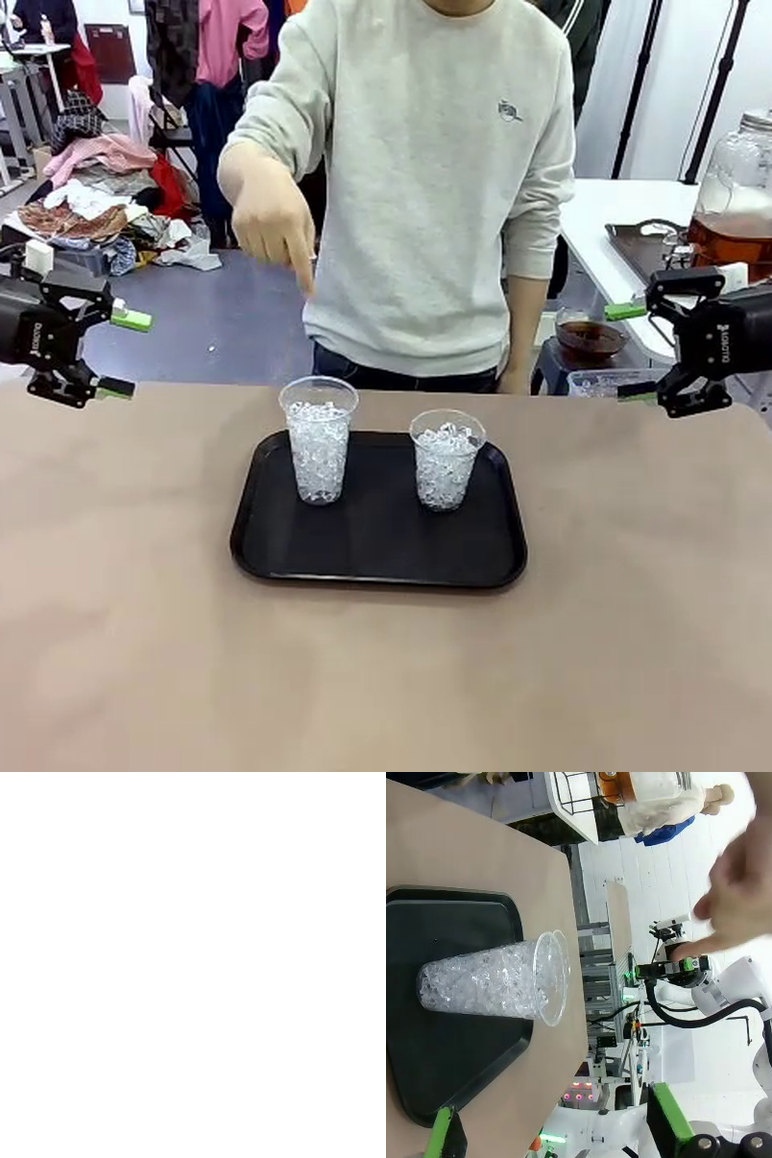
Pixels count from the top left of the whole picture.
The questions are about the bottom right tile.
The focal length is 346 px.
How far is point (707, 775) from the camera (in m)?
3.234
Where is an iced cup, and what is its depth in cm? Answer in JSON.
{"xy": [494, 985], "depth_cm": 31.5}
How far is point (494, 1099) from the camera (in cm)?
51.5
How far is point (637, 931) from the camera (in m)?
4.191
